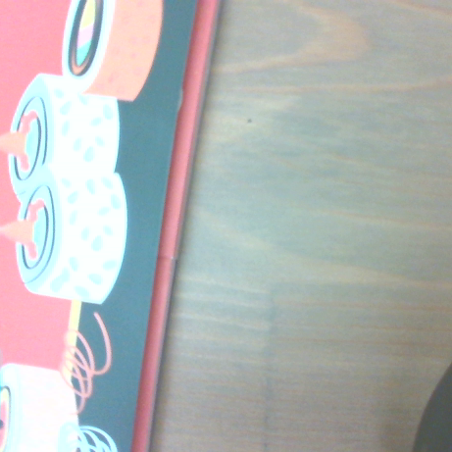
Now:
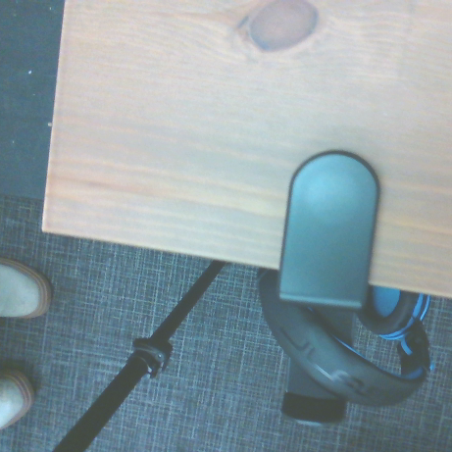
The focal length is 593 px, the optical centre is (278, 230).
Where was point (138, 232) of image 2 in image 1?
out of view
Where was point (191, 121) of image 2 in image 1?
out of view
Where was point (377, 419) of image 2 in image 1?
out of view
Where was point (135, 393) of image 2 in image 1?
out of view
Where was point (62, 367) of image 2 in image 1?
out of view
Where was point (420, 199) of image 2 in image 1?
out of view
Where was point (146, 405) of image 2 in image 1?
out of view
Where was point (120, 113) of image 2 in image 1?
out of view
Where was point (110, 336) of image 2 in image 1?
out of view
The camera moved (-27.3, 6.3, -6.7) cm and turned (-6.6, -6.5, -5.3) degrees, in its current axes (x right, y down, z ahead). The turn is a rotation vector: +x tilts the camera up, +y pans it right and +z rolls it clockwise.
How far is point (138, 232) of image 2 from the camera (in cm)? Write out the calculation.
In image 1: out of view, so can't triangulate
Depth by eye: about 26.9 cm
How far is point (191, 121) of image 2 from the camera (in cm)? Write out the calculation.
In image 1: out of view, so can't triangulate
Depth by eye: about 25.8 cm
